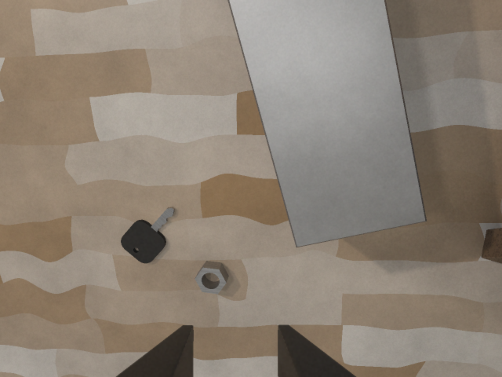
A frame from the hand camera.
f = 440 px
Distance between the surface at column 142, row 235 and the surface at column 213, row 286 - 6.1cm
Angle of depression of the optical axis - 71°
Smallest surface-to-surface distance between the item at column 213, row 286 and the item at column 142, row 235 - 3.0cm
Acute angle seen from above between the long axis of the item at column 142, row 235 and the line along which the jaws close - 49°
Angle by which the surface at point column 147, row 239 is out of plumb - 90°
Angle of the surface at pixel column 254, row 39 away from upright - 90°
